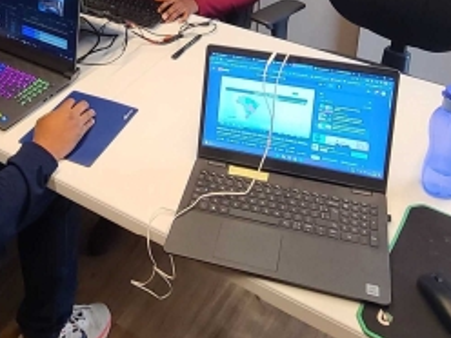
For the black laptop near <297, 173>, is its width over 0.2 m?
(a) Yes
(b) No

a

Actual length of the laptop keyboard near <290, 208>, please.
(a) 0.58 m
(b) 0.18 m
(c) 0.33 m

c

